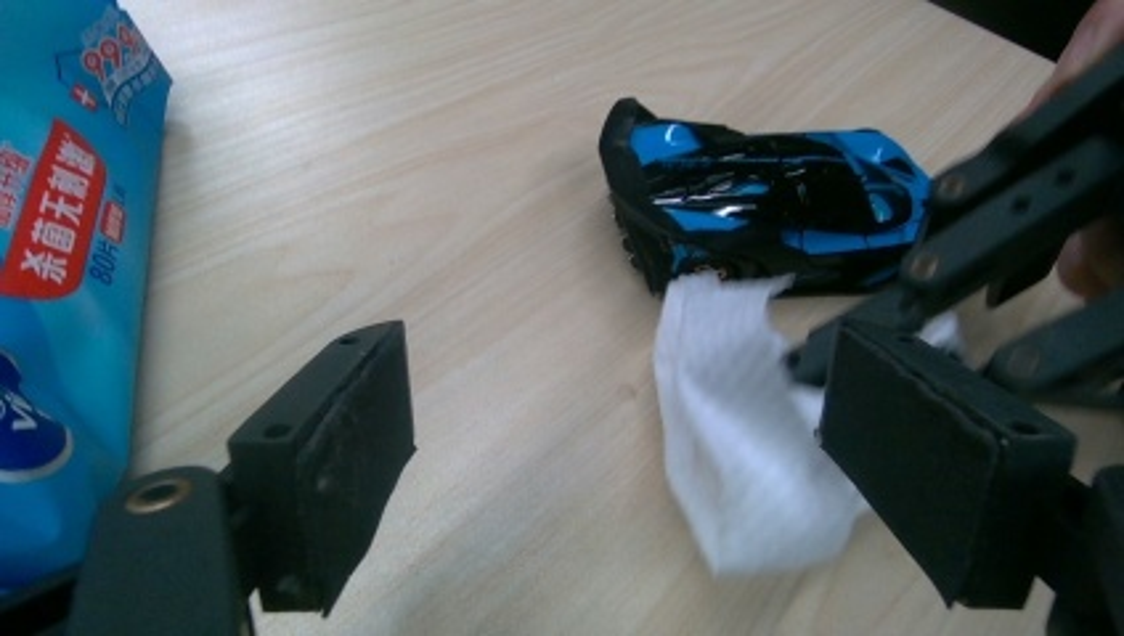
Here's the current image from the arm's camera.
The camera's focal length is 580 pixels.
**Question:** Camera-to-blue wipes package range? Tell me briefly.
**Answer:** About 0.163 m from the camera.

